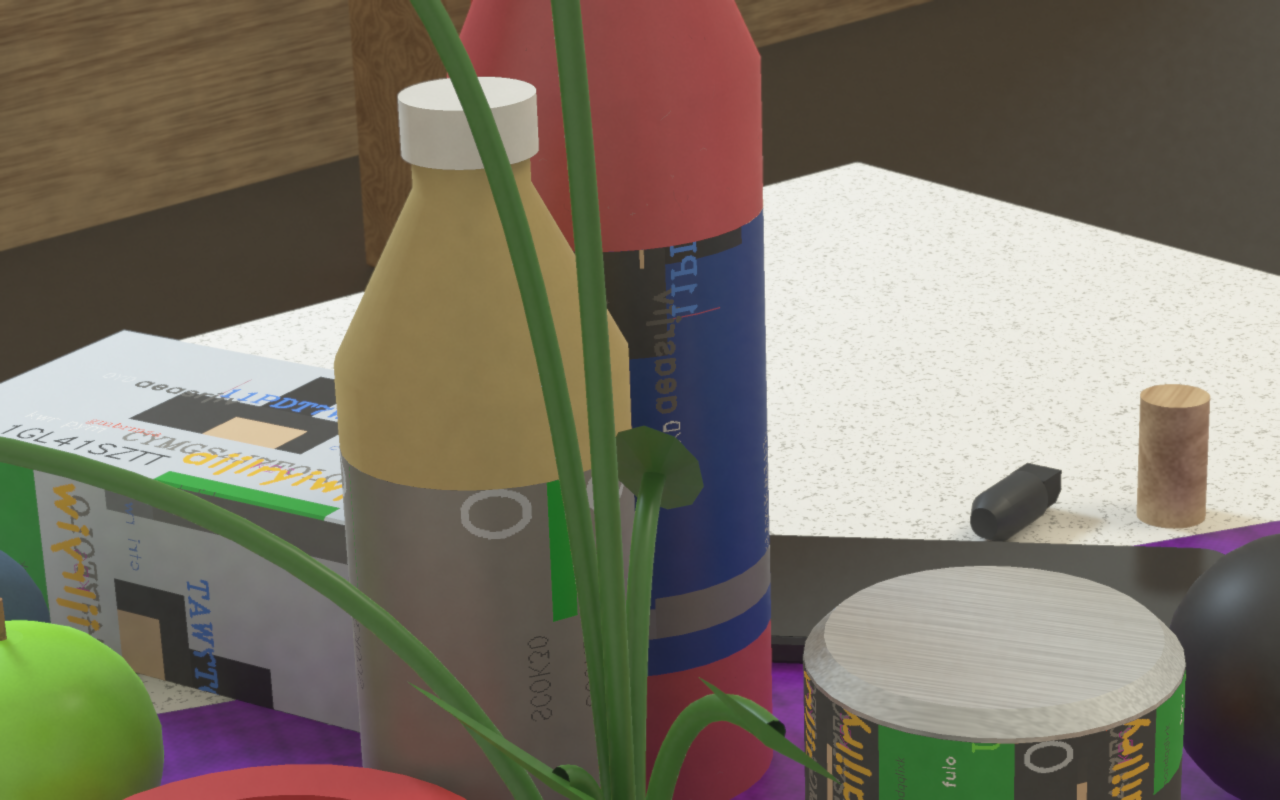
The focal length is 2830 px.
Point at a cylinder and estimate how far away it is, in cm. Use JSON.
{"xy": [1173, 456], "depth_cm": 87.0}
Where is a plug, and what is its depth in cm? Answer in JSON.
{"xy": [1015, 502], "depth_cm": 86.7}
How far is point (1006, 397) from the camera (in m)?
0.99
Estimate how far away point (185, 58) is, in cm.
382.8
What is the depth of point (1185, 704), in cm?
68.7
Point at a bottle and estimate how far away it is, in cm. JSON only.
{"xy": [467, 463], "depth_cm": 60.7}
